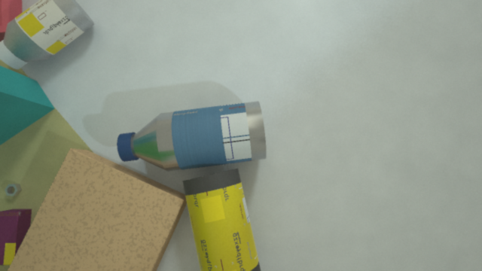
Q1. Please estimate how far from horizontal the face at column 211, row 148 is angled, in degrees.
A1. 29

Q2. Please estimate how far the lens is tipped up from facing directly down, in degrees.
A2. 6

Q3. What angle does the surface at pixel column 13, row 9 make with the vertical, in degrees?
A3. 0

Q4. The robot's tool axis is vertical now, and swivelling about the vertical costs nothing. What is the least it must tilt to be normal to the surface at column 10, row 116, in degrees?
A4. 90

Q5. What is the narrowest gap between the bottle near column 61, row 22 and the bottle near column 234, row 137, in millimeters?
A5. 130

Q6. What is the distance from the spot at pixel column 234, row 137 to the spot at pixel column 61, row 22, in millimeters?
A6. 229

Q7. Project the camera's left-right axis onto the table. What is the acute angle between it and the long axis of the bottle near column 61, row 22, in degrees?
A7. 39

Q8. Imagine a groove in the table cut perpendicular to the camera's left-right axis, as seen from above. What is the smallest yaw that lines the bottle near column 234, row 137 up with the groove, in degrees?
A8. 84

